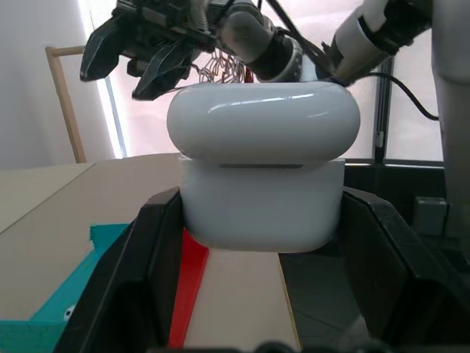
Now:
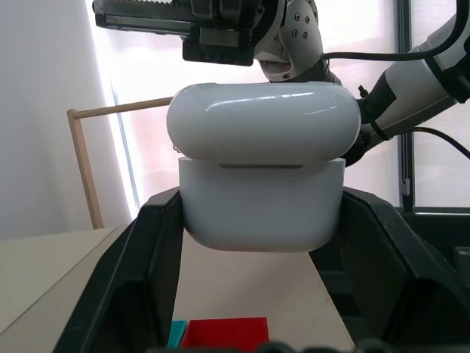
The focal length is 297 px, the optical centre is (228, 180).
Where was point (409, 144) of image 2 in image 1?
[386, 97]
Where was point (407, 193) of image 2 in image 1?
[380, 145]
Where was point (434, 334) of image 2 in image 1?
on the gripper
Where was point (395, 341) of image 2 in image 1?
on the gripper
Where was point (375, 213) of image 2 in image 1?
on the gripper
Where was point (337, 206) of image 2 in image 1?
on the gripper
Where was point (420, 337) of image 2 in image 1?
on the gripper
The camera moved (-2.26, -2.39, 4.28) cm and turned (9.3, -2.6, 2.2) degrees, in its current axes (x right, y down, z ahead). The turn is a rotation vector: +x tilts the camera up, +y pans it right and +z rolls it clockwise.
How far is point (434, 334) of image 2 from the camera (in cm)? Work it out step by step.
Same point in image 1: it moves with the camera, so can't triangulate
Estimated depth ≈ 6.1 cm
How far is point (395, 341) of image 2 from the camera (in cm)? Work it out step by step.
Same point in image 1: it moves with the camera, so can't triangulate
Estimated depth ≈ 6.5 cm
